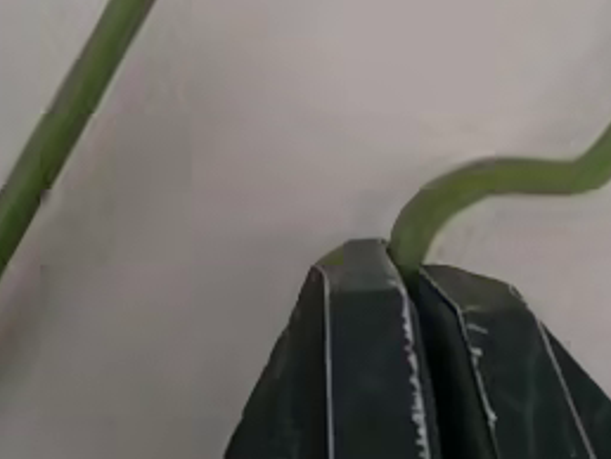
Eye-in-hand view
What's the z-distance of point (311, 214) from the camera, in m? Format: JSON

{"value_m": 0.112}

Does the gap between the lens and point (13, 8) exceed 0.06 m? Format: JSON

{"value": true}

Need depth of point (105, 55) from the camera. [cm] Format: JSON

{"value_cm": 11.0}

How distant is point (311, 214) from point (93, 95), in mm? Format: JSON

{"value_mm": 29}

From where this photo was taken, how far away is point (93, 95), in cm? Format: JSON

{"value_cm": 10.8}

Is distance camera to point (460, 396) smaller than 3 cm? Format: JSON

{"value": false}

